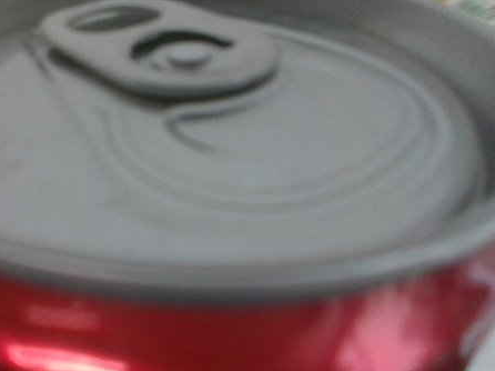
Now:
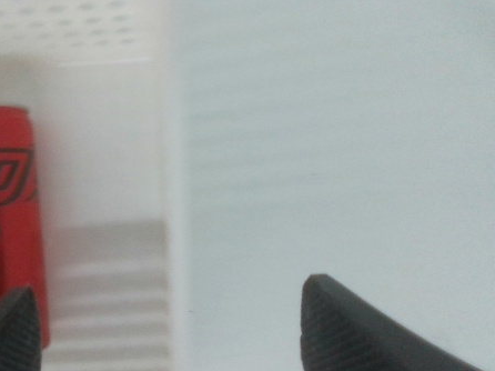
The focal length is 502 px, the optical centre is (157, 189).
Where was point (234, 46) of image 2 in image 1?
out of view
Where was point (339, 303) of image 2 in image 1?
on the gripper
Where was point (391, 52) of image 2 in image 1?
out of view
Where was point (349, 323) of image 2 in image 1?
on the gripper
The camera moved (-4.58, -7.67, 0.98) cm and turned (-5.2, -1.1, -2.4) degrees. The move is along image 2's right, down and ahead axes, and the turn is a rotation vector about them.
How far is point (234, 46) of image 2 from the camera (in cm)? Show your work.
In image 1: out of view, so can't triangulate
Depth by eye ≈ 31.9 cm
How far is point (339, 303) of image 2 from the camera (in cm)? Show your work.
In image 1: it moves with the camera, so can't triangulate
Depth by eye ≈ 10.0 cm
